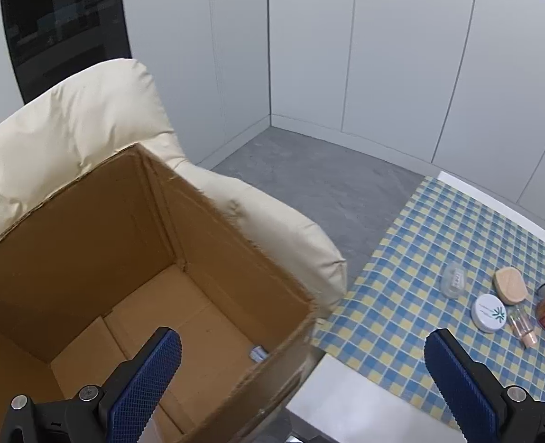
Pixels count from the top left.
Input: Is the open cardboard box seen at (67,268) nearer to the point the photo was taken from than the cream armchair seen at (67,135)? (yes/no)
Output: yes
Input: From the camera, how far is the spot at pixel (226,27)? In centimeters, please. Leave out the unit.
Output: 101.2
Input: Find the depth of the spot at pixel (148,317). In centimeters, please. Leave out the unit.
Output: 37.7
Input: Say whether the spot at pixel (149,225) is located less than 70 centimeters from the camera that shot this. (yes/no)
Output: yes
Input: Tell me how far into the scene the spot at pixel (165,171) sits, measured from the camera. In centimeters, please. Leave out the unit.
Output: 26.7
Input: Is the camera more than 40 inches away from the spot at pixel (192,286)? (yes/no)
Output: no
